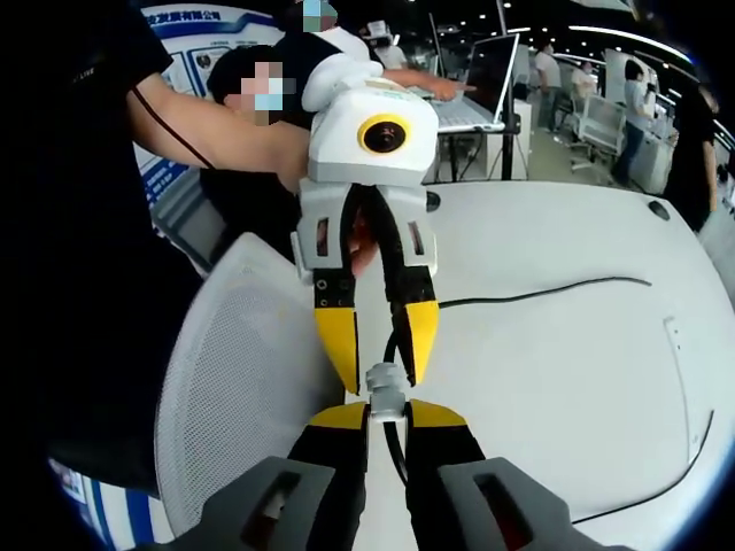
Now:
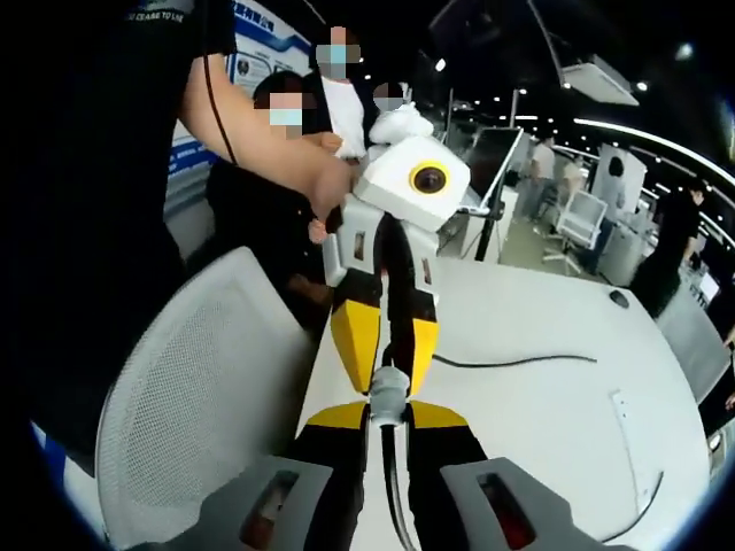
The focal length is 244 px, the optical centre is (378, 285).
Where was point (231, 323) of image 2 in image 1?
[255, 310]
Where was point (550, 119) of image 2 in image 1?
[544, 29]
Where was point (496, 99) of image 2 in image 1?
[482, 16]
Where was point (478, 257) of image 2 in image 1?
[504, 176]
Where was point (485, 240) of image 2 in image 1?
[508, 157]
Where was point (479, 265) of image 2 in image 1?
[507, 185]
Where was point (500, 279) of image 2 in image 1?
[530, 198]
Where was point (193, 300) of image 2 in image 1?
[210, 302]
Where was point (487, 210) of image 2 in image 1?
[502, 125]
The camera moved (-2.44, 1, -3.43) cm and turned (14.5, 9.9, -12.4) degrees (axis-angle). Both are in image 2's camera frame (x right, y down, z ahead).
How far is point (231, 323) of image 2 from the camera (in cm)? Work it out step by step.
In image 1: (255, 310)
Lens distortion: too large to triangulate
Estimated depth ≈ 29.3 cm
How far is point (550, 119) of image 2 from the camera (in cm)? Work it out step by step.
In image 1: (544, 29)
Lens distortion: too large to triangulate
Estimated depth ≈ 303.3 cm
